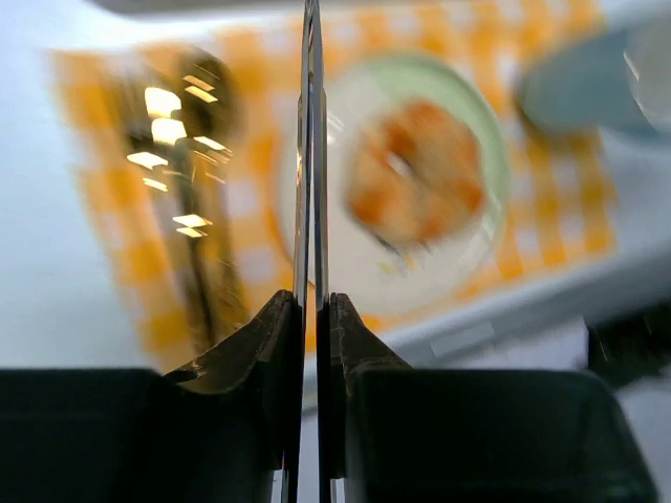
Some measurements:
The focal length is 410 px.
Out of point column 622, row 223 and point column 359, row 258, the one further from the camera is point column 622, row 223.
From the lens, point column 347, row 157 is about 31.8 cm away.
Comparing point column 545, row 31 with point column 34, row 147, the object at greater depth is point column 545, row 31.
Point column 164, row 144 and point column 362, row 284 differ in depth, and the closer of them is point column 164, row 144.
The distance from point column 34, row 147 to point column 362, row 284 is 24.9 cm.
